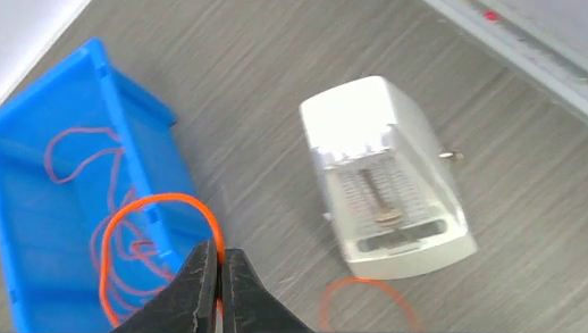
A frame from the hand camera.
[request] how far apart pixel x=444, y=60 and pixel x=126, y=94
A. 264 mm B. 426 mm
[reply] A
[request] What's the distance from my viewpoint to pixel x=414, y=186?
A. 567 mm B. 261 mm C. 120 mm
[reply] B
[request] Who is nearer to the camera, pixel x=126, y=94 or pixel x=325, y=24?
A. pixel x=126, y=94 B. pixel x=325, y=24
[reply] A
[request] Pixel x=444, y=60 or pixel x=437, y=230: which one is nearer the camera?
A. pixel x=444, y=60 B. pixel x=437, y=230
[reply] B
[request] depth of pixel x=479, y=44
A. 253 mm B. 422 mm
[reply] B
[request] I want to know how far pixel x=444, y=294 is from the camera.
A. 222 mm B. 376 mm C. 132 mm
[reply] B
